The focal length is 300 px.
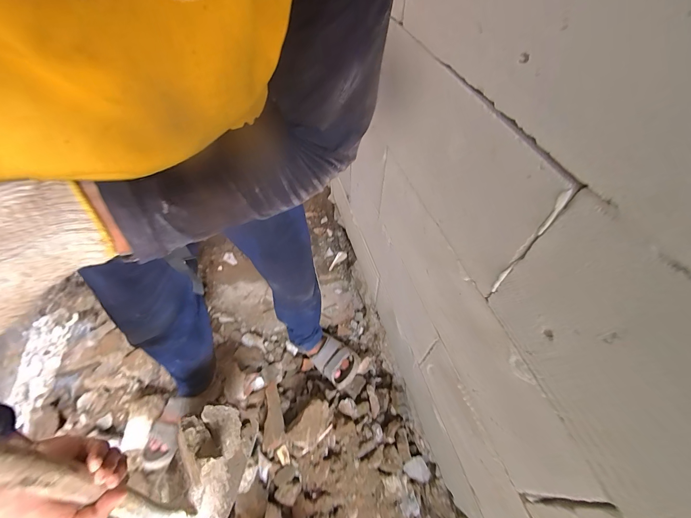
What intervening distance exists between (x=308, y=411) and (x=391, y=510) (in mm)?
351

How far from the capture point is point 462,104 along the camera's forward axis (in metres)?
0.36

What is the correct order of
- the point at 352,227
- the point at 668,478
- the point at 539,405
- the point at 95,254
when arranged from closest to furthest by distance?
the point at 95,254
the point at 668,478
the point at 539,405
the point at 352,227

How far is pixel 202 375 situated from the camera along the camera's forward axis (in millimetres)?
894

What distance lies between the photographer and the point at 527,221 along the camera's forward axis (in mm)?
304

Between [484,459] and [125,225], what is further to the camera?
[484,459]

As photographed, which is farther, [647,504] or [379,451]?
[379,451]

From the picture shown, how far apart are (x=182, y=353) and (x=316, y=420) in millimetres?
390

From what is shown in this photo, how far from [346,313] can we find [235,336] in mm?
415

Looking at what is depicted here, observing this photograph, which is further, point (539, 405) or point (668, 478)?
point (539, 405)

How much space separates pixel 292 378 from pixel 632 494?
33.69 inches

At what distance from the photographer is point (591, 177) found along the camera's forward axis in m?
0.23

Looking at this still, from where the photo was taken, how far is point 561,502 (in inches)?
14.22

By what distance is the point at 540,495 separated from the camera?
0.40 m

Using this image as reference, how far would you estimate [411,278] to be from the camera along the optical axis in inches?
25.75

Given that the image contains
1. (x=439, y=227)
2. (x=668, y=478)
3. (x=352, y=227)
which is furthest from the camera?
(x=352, y=227)

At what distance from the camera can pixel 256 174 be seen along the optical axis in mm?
262

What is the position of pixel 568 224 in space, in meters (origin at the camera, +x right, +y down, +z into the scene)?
(0.198, -0.030, 0.265)

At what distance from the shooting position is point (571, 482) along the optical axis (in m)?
0.33

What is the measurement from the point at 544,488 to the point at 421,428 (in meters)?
0.48

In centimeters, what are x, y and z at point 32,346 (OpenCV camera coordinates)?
(-113.1, 31.5, 108.1)

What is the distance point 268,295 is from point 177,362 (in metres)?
0.46

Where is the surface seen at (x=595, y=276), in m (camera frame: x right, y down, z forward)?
(0.209, 0.014, 0.250)
